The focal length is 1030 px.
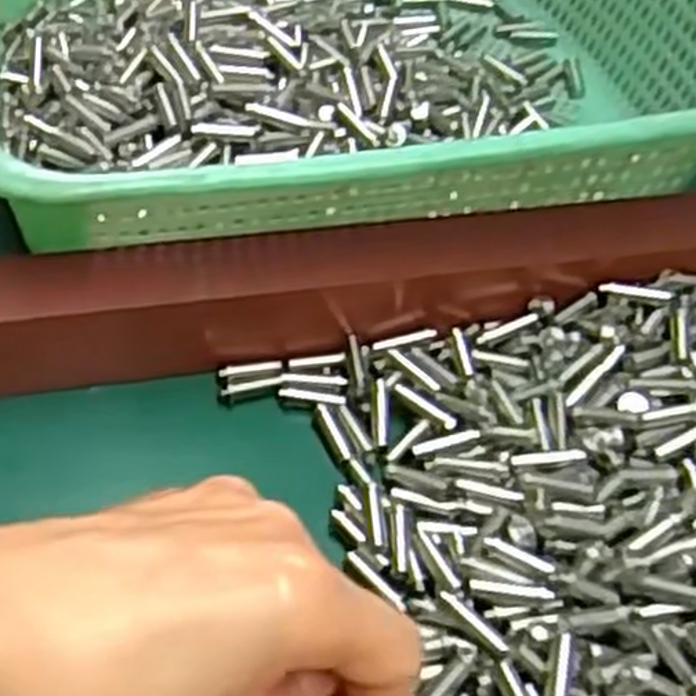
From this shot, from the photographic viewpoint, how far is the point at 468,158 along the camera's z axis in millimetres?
309

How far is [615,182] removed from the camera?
1.209 ft

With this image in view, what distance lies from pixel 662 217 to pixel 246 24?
0.164 meters

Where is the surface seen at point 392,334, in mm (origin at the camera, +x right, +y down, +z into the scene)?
(14, -5, 357)

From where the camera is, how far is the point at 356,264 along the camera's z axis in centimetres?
32.9

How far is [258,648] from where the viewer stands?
0.731 feet

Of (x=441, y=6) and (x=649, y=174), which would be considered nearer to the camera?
(x=649, y=174)

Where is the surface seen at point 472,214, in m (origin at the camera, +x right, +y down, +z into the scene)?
(0.041, -0.046, 0.358)

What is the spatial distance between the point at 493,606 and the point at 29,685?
0.438 ft

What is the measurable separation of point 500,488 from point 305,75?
0.536 ft

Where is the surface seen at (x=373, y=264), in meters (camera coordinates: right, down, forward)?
(0.007, -0.027, 0.332)

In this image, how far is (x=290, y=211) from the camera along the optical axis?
0.330 m

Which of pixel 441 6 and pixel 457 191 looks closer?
pixel 457 191

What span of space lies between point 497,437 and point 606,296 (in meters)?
0.067

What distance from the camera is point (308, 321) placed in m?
0.350

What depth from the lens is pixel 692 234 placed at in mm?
370

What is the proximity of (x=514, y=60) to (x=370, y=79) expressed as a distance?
0.106m

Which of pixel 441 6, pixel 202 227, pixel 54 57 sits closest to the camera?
pixel 202 227

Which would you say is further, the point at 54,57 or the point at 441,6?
the point at 441,6

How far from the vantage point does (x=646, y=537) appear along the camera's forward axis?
307 mm

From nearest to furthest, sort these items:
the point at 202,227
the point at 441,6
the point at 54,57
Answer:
the point at 202,227 → the point at 54,57 → the point at 441,6

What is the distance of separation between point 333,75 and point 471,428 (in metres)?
0.144

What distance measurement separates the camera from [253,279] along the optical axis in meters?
0.318
